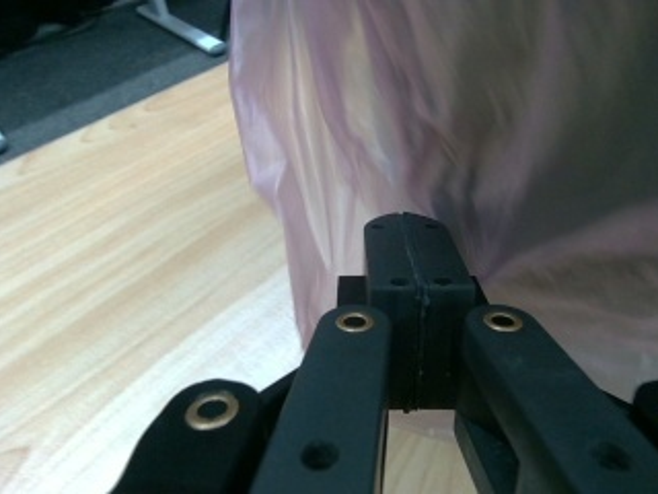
In this image, the depth of the point at <181, 221> is roughly 0.26 meters.
The camera sees the point at <223, 309> at a depth of 0.22 meters.
The z-distance from the camera to the point at <79, 36> is 1.75 meters.
Weighing the point at <167, 163> against the point at <430, 256> for camera distance, the nearer is the point at <430, 256>.
